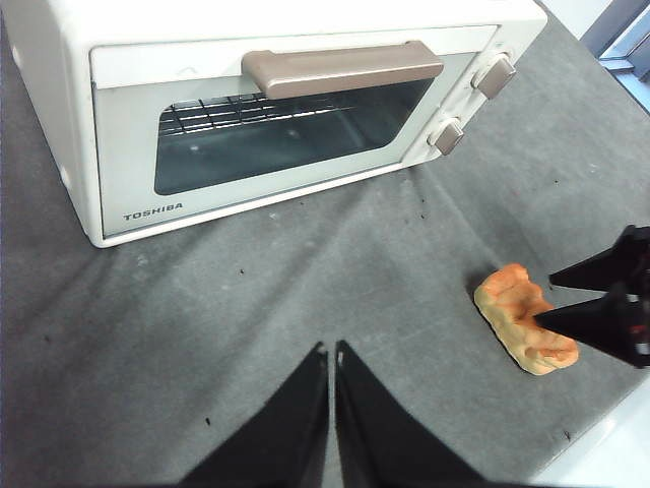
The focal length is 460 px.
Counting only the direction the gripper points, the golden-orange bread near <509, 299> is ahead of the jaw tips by 27 cm.
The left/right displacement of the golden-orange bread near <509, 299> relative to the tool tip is 17 cm right.
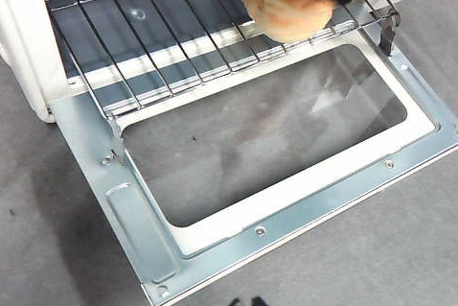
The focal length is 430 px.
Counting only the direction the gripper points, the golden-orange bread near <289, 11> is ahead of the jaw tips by 20 cm.
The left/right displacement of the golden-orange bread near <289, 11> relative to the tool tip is 3 cm right.
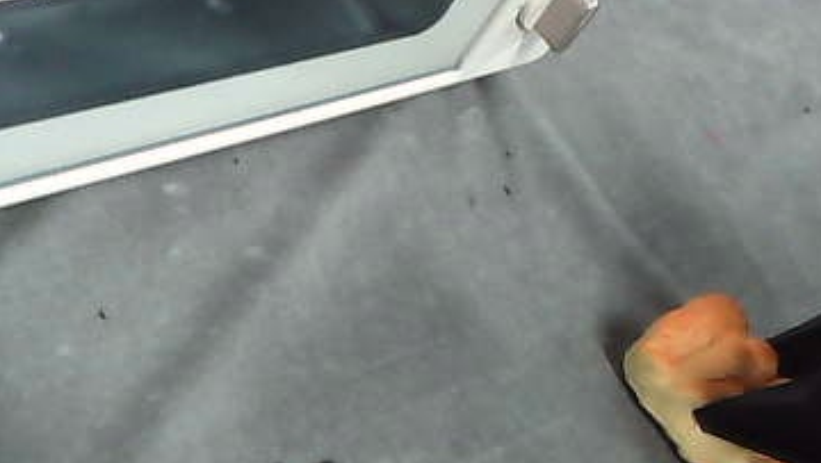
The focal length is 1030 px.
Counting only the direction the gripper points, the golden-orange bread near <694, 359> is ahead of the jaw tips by 28 cm.
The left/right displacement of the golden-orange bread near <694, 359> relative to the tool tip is 16 cm right.
